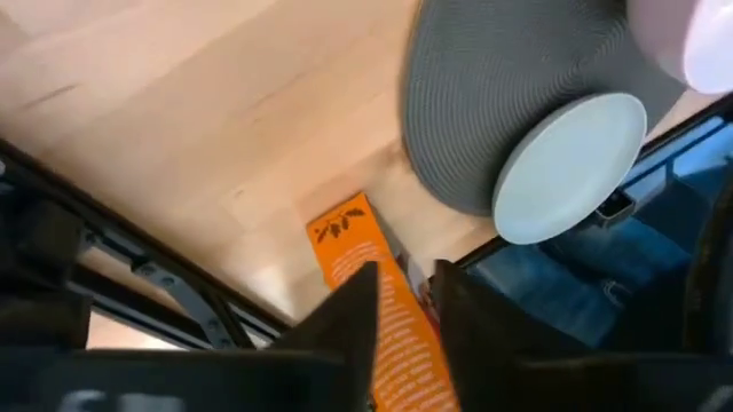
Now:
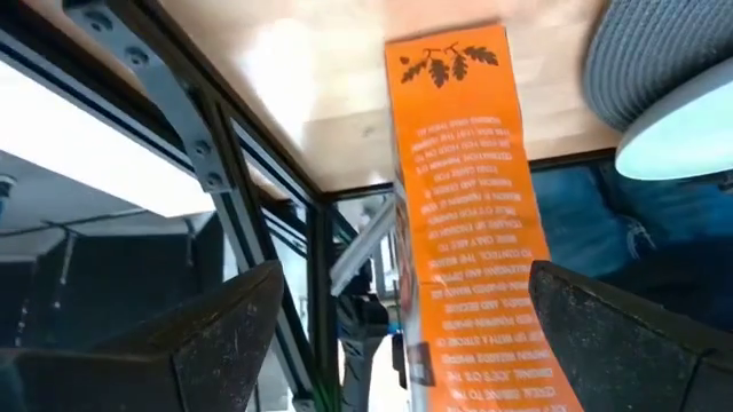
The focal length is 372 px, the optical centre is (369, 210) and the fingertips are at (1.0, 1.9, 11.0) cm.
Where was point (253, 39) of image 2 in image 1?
[232, 251]
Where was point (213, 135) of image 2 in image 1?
[219, 316]
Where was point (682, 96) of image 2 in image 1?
[498, 185]
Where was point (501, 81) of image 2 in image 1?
[368, 221]
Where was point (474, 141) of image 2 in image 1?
[360, 257]
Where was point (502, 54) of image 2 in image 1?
[365, 207]
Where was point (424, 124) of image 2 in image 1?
[334, 259]
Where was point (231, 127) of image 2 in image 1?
[230, 308]
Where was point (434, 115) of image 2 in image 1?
[338, 252]
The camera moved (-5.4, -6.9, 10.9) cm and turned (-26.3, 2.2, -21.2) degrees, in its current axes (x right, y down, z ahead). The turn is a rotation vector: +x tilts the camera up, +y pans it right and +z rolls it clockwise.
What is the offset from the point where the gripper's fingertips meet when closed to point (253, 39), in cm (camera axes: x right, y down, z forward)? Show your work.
In image 1: (232, 251)
Lens distortion: small, but the parallax is too slight for a reliable depth
Depth by eye ≈ 20.0 cm
Right of the camera = (x - centre x) × depth / focal length = (253 - 369) × 20.0 / 372 = -6.2 cm
Down from the camera = (y - centre y) × depth / focal length = (39 - 210) × 20.0 / 372 = -9.2 cm
Offset = (right, down, depth) - fingertips = (-6.2, -9.2, 20.0) - (1.0, 1.9, 11.0) = (-7.2, -11.1, 9.0) cm
Between the fingers? no
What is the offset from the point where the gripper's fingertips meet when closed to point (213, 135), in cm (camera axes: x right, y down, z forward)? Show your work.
In image 1: (219, 316)
Lens distortion: small
With the camera's turn undone = (219, 316) rotated by (26.3, -2.2, 21.2) degrees = (204, 80)
Disparity in y = 80 - 135 = -55 px
Pixels from centre = 80 - 210 = -130 px
Depth = (focal length × move down - pixels from centre × move ahead) / disparity = (372 × (-6.9) - (-130) × 10.9) / (-55) = (-2566.8 - (-1417)) / (-55) = -1149.8 / (-55) = 20.9 cm
Right of the camera = (x - centre x) × depth / focal length = (213 - 369) × 20.9 / 372 = -8.8 cm
Down from the camera = (y - centre y) × depth / focal length = (135 - 210) × 20.9 / 372 = -4.2 cm
Offset = (right, down, depth) - fingertips = (-8.8, -4.2, 20.9) - (1.0, 1.9, 11.0) = (-9.8, -6.1, 9.9) cm
Between the fingers? no
